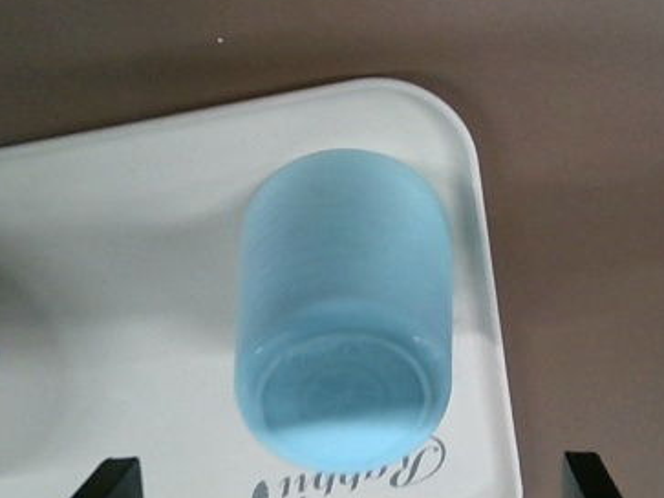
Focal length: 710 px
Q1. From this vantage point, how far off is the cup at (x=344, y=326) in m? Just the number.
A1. 0.168

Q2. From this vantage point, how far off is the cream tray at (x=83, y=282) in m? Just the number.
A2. 0.267

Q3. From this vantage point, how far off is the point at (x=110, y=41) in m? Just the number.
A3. 0.227

